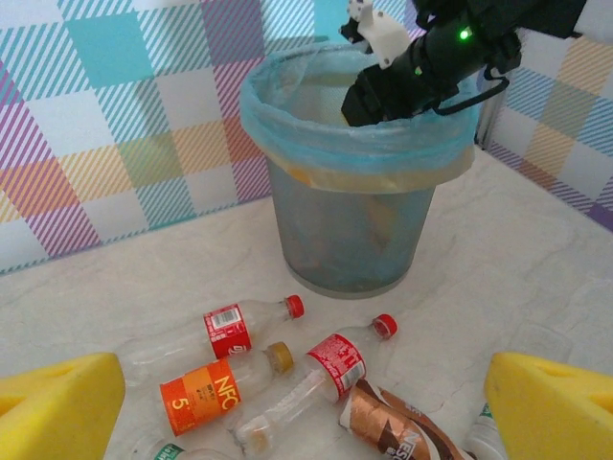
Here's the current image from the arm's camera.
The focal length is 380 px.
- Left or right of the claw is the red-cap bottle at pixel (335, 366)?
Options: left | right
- right
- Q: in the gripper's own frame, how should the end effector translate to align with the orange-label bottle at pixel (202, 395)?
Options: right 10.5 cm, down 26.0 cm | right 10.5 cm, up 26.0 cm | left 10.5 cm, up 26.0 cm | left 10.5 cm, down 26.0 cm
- left 10.5 cm, down 26.0 cm
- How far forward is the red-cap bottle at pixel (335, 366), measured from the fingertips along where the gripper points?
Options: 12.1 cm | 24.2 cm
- 24.2 cm
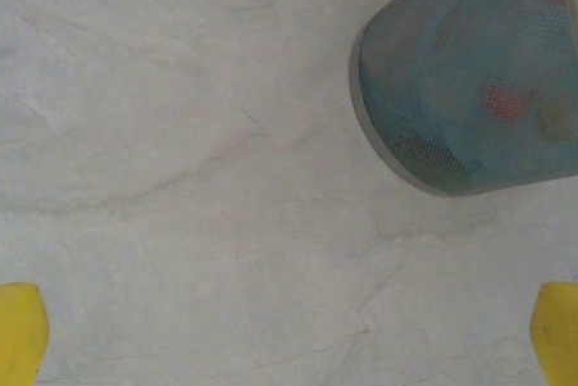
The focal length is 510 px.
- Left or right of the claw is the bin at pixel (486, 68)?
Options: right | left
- right
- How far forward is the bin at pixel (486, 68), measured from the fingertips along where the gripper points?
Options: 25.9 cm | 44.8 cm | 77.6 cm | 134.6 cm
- 25.9 cm
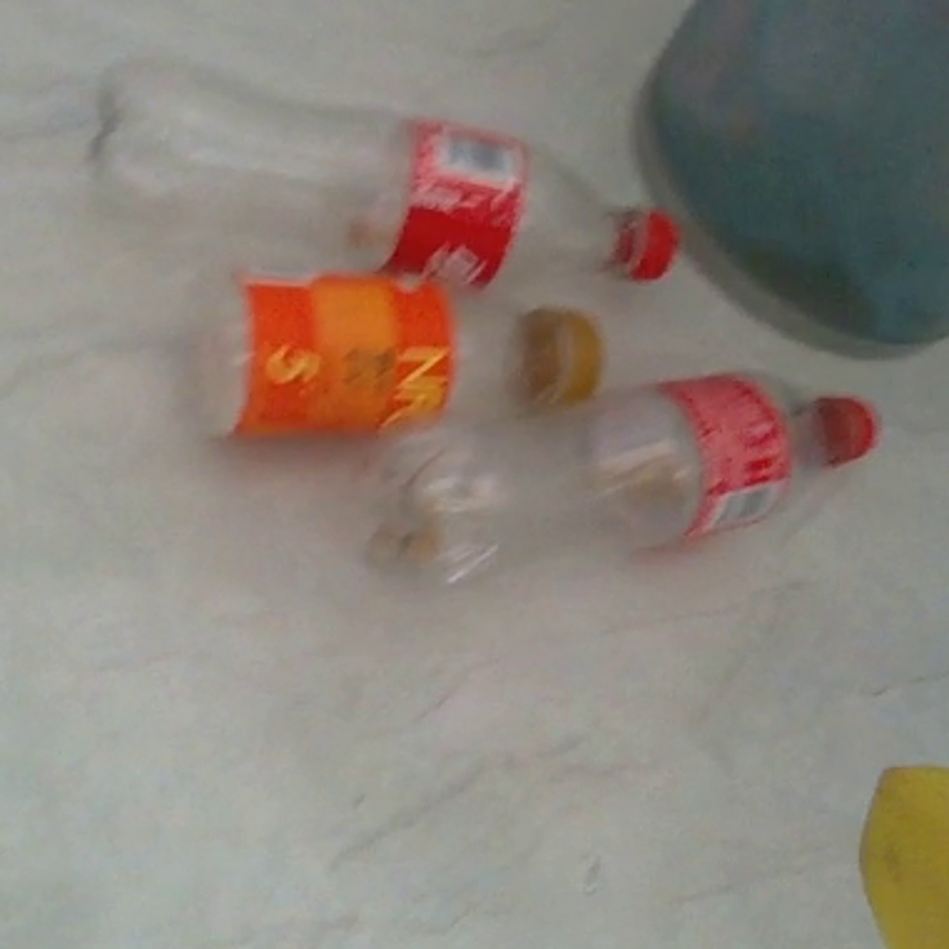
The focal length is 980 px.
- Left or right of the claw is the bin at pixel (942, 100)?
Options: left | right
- right
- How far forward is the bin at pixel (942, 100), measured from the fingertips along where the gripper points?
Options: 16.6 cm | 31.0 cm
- 31.0 cm
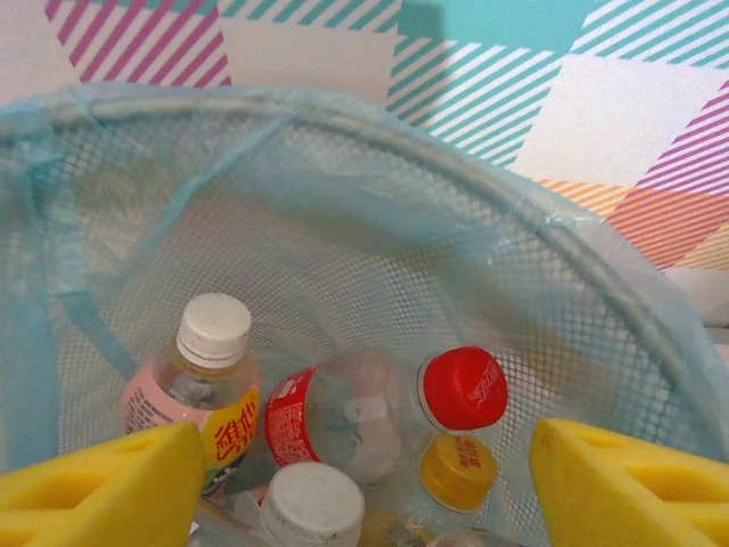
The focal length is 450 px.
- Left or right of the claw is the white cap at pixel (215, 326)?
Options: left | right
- left
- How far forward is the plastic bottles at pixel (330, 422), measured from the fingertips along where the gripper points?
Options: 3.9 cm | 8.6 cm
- 8.6 cm
